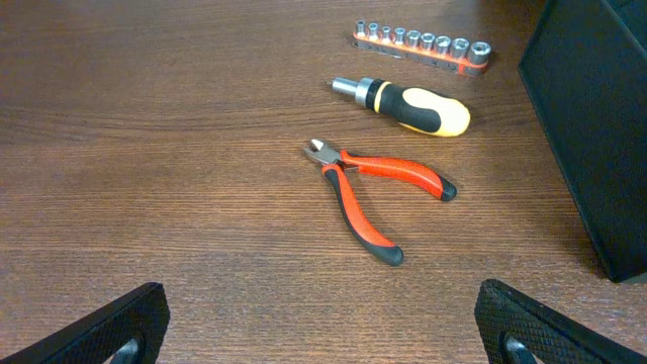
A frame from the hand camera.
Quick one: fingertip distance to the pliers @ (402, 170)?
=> around 0.143 metres
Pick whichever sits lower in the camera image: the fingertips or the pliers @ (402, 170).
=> the fingertips
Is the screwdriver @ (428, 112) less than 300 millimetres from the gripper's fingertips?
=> yes
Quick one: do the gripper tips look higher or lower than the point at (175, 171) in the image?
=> lower
